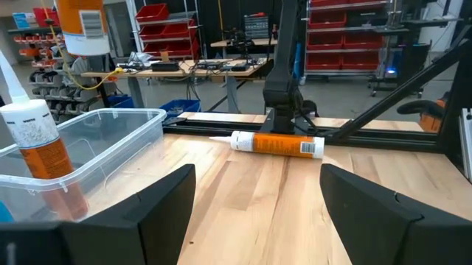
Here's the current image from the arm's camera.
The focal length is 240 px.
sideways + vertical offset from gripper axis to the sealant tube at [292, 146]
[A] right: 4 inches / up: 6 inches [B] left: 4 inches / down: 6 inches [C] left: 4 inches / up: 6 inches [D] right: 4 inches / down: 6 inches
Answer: [D]
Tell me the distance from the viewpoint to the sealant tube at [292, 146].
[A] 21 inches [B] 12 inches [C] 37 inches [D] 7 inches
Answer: [A]
